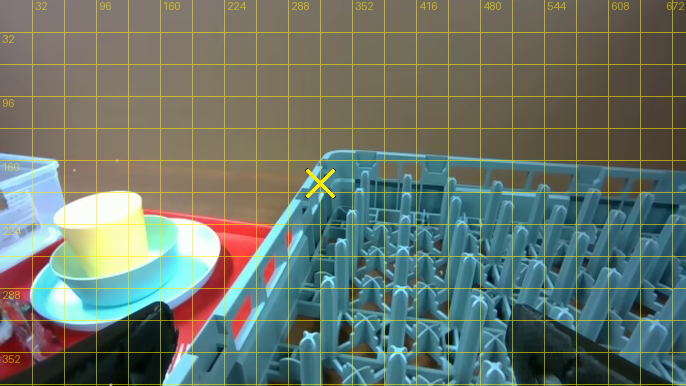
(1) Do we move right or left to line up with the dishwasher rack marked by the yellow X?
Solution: left
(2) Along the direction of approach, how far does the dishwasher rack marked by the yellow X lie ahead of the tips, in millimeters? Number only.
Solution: 320
